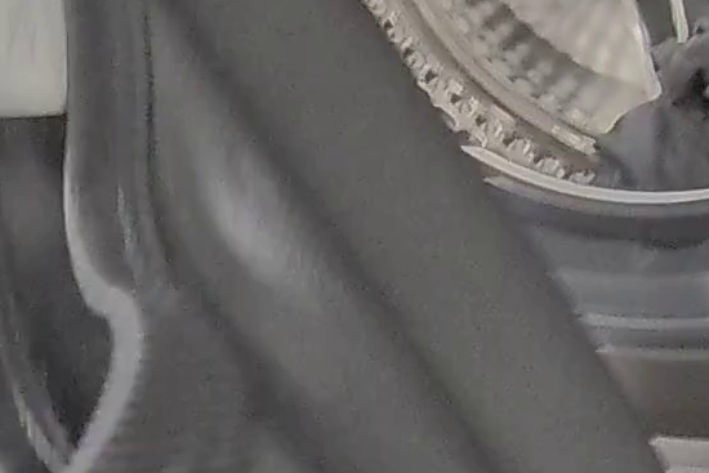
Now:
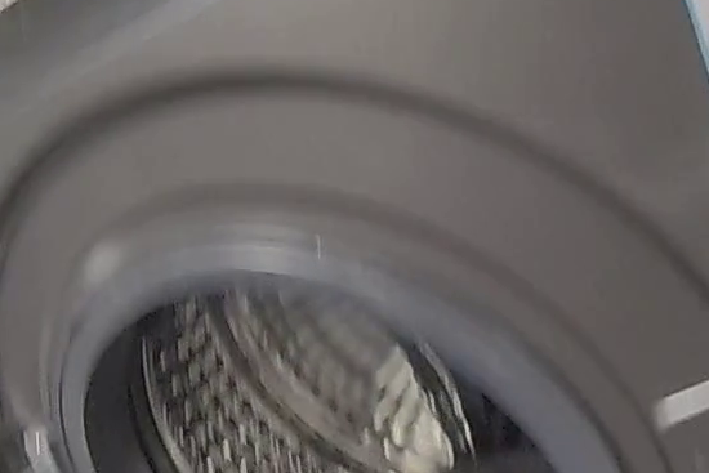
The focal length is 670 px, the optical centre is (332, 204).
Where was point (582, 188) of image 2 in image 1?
out of view
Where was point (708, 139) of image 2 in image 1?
out of view
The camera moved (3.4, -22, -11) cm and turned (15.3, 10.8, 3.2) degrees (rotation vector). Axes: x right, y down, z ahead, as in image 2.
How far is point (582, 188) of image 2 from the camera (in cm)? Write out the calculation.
Match in image 1: out of view, so can't triangulate
Depth by eye ≈ 21.4 cm
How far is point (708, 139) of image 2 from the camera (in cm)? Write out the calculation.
Match in image 1: out of view, so can't triangulate
Depth by eye ≈ 19.0 cm
